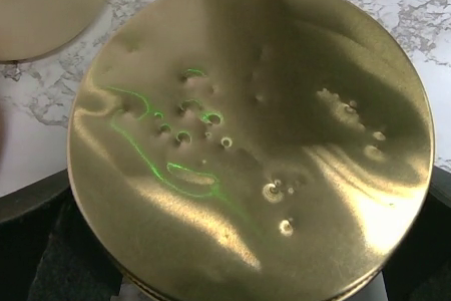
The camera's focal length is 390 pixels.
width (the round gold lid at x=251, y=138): 3.1 inches
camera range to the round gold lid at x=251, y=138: 3.3 inches
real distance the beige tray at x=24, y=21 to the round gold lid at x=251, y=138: 4.5 inches
